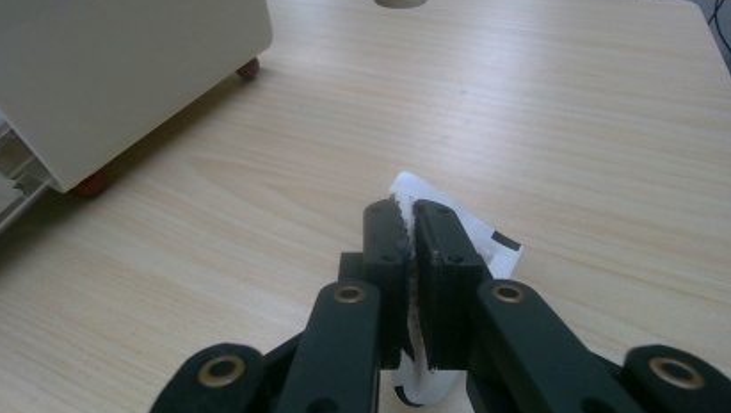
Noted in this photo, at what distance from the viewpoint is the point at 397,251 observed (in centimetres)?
8.3

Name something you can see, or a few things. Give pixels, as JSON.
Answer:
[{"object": "white paper packet", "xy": [473, 232]}]

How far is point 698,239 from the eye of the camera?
0.161 metres

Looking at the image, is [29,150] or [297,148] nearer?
[29,150]

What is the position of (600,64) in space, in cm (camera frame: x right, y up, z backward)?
(16.2, 9.7, -26.3)

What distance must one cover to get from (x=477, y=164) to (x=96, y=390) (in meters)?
0.180

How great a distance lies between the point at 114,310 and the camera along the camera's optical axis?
0.146 meters

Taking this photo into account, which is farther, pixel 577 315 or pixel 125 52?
pixel 125 52

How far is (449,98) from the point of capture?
0.238m

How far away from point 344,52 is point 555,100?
5.87 inches

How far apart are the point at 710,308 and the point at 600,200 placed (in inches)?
2.29

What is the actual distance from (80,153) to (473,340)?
0.575 ft

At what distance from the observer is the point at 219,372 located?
0.057 m

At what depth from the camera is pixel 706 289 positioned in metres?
0.145

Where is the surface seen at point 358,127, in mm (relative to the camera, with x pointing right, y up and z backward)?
(-4, 45, -219)

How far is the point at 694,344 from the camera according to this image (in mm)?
131

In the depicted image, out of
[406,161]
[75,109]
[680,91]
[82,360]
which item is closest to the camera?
[82,360]

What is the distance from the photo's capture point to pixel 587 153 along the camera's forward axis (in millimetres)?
200
